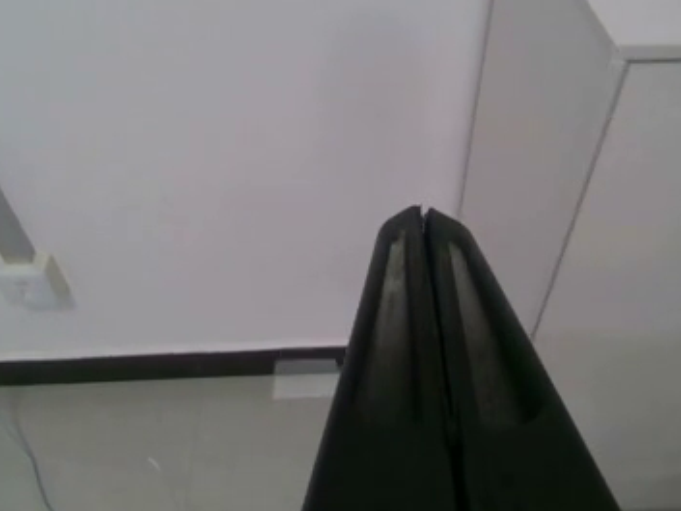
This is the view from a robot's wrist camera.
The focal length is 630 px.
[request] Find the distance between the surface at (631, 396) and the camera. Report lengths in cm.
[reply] roughly 63.8 cm
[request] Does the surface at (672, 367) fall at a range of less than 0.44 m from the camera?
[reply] no
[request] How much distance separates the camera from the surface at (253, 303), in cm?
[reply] roughly 95.7 cm
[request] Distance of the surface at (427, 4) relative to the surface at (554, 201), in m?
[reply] roughly 0.266 m
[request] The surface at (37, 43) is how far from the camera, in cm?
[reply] roughly 63.9 cm
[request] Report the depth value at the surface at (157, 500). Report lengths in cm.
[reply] roughly 97.0 cm
